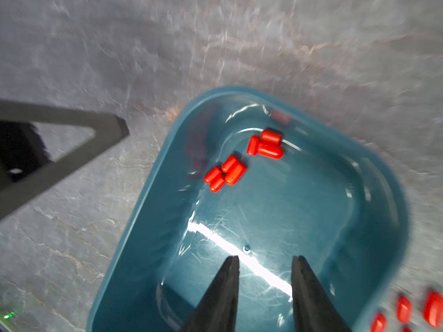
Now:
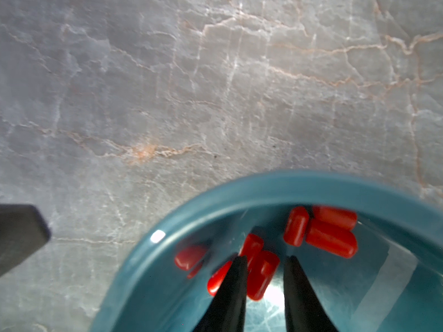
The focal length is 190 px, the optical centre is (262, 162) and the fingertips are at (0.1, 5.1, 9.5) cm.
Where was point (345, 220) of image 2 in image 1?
[277, 138]
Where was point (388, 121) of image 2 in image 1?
[301, 89]
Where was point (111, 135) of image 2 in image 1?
[157, 105]
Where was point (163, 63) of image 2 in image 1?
[186, 65]
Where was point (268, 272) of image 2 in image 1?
[240, 173]
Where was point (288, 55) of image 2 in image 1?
[250, 58]
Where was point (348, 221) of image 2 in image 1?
[278, 138]
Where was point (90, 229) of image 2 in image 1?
[142, 158]
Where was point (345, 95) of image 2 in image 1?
[279, 77]
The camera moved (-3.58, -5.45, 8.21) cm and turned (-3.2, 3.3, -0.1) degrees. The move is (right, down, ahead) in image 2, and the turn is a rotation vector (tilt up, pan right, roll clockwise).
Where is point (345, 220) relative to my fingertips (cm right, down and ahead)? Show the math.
Same point in image 1: (277, 138)
Lens distortion: small
Without the rotation = (277, 138) rotated by (3.2, -3.3, 0.1) degrees = (266, 127)
Shift in y = 127 - 220 = -93 px
Pixels from centre = 127 - 162 = -35 px
Depth = (focal length · move down - pixels from centre · move ahead) / shift = (190 · (-5.45) - (-35) · 8.21) / (-93) = (-1035.5 - (-287.35)) / (-93) = -748.15 / (-93) = 8.0 cm
Right of the camera ≈ 3.6 cm
Down from the camera ≈ 2.3 cm
Offset = (right, down, depth) - fingertips = (3.6, 2.3, 8.0) - (0.1, 5.1, 9.5) = (3.5, -2.8, -1.5) cm
Between the fingers? no
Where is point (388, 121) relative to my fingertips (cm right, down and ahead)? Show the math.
Same point in image 1: (301, 89)
Lens distortion: small
Without the rotation = (301, 89) rotated by (3.2, -3.3, 0.1) degrees = (291, 77)
Shift in x = 291 - 388 = -97 px
Pixels from centre = 291 - 262 = 29 px
Depth = (focal length · move right - pixels from centre · move ahead) / shift = (190 · (-3.58) - 29 · 8.21) / (-97) = (-680.2 - 238.09) / (-97) = -918.29 / (-97) = 9.5 cm
Right of the camera = (x - centre x) · depth / focal length = (388 - 262) · 9.5 / 190 = 6.3 cm
Down from the camera = (y - centre y) · depth / focal length = (121 - 162) · 9.5 / 190 = -2.0 cm
Offset = (right, down, depth) - fingertips = (6.3, -2.0, 9.5) - (0.1, 5.1, 9.5) = (6.2, -7.1, 0.0) cm
Between the fingers? no
